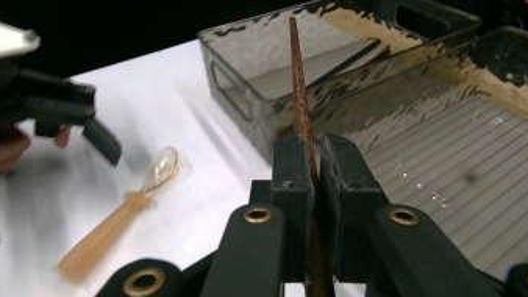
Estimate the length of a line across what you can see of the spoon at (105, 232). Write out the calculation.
True size ≈ 13.6 cm
Edge pixels: (65, 277), (177, 152)
Size in the image = sqrt((177 - 65)^2 + (277 - 152)^2) = 168 px
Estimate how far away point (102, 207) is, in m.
0.29
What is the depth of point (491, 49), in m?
0.34
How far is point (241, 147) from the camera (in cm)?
33.3
